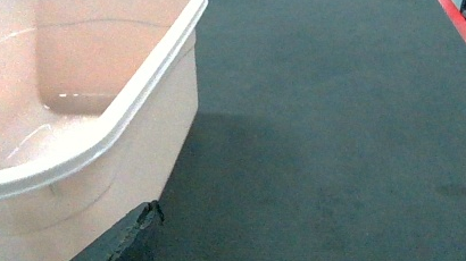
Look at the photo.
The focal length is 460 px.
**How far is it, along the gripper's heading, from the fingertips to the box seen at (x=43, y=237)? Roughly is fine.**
For the fingertips to be even with the box seen at (x=43, y=237), the arm must advance 4 inches.

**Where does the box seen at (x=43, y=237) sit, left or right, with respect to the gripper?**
Compared with the jaws, the box seen at (x=43, y=237) is off to the left.

